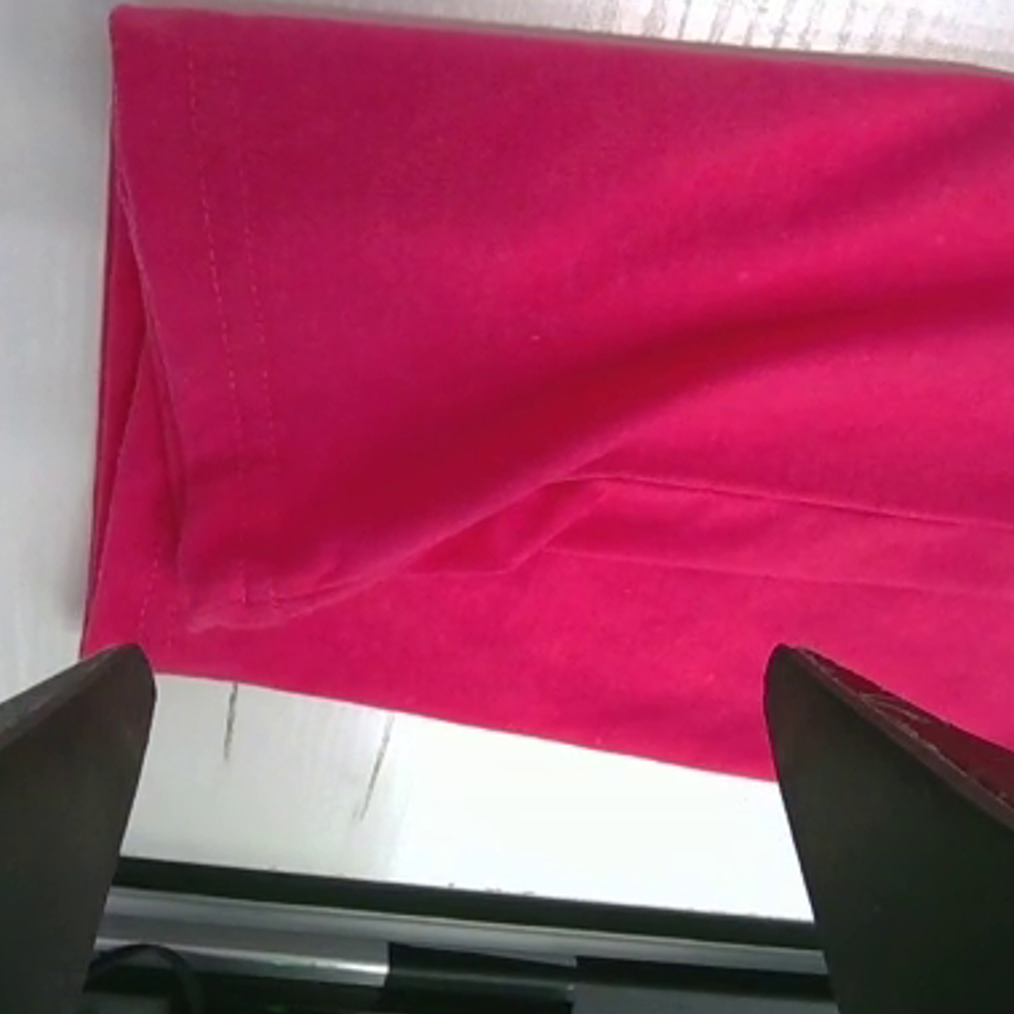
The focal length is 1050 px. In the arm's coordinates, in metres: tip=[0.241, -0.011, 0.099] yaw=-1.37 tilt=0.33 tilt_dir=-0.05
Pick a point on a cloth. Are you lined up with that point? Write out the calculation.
Cloth: pixel (556, 377)
Where the gripper would land: (429, 435)
Error right in the picture ~ 0.026 m
Error up in the picture ~ 0.011 m
Picture right, in the arm's axes = (cos(yaw), sin(yaw)) = (cos(-1.37), sin(-1.37)) = (0.199, -0.980)
Picture up, in the arm's axes = (-sin(yaw), cos(yaw)) = (0.980, 0.199)
Move = error right * picture right + error up * picture up = 0.026 * (0.199, -0.980) + 0.011 * (0.980, 0.199) = (0.016, -0.023) m
Target = tip + move = (0.241, -0.011) + (0.016, -0.023) = (0.257, -0.034) m
Distance to move = sqrt(0.016**2 + (-0.023)**2) = 0.028 m
Lined up (within 0.02 m)? 0.028 >= 0.02, so no
